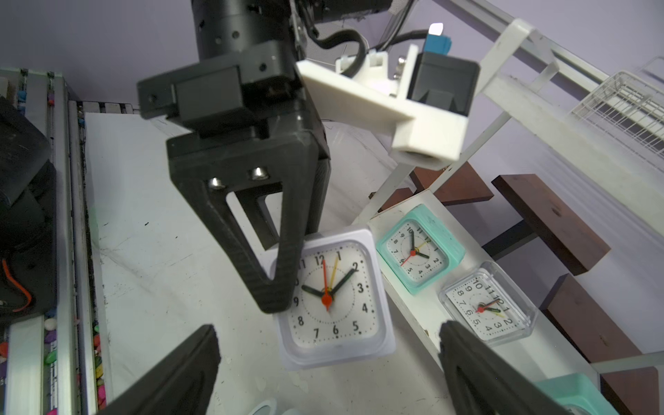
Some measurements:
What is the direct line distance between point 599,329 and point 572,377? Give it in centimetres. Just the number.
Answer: 25.9
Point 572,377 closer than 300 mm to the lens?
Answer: yes
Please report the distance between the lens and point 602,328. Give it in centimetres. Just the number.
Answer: 34.6
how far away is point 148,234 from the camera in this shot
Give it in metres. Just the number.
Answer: 0.323
